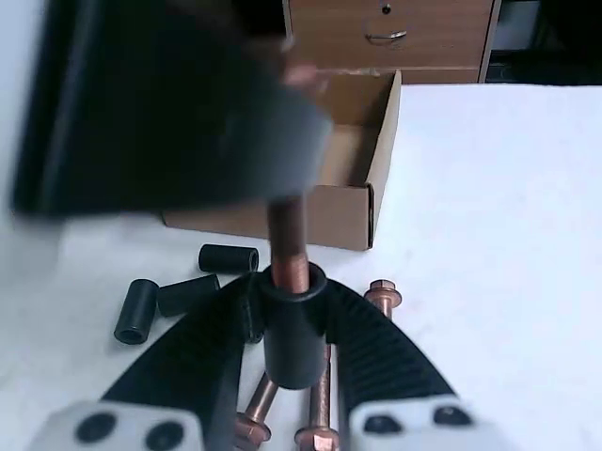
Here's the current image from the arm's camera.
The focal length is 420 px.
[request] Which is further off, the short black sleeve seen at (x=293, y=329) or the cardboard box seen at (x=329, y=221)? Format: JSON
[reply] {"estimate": "cardboard box"}
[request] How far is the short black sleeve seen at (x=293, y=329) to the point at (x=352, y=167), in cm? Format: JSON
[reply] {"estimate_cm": 24.0}
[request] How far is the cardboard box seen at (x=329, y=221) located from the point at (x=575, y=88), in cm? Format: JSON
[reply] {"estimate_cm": 30.9}
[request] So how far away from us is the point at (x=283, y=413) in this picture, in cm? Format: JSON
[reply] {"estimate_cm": 20.8}
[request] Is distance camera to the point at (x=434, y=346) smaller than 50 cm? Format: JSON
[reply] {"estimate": true}
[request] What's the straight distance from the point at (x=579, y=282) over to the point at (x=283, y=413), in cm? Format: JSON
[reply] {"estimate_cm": 18.3}
